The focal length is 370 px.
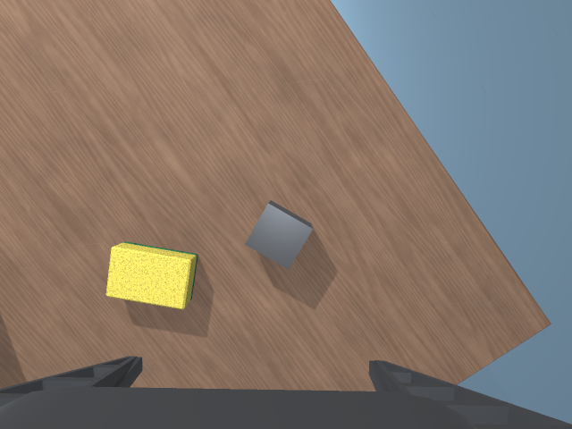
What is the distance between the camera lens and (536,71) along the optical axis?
1204 mm

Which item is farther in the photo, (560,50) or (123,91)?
(560,50)

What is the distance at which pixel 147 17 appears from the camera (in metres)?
0.388

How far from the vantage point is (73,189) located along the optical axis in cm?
41.2

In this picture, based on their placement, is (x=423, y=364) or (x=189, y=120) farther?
(x=423, y=364)

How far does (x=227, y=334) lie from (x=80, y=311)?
17.4 centimetres

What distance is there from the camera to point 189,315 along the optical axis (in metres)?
0.426

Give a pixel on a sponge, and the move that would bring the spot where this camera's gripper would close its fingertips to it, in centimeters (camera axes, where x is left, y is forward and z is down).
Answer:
(151,274), offset (13.2, 25.7, 1.0)

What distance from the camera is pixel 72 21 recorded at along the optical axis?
391mm

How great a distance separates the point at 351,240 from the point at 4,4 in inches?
17.81

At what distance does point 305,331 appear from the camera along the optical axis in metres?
0.425

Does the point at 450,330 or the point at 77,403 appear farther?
the point at 450,330

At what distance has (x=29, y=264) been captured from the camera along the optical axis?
0.423 m

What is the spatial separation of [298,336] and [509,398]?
132.8 centimetres

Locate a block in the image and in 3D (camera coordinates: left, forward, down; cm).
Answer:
[279, 234], at (0.7, 37.3, 2.1)

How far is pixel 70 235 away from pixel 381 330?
1.226 feet

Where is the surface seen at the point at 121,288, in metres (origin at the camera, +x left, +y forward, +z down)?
(0.177, 0.392, 0.079)

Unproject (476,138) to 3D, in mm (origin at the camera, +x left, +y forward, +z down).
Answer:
(-644, 1234, -255)

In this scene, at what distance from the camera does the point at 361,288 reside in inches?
16.45
